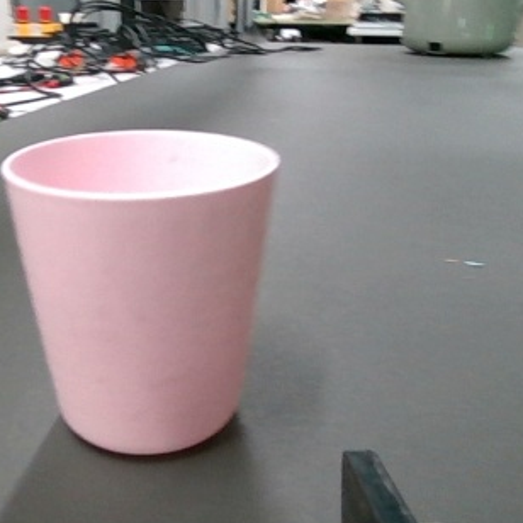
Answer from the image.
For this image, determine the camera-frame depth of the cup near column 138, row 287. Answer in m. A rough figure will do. about 0.16m
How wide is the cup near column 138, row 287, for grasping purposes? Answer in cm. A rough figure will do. about 6cm
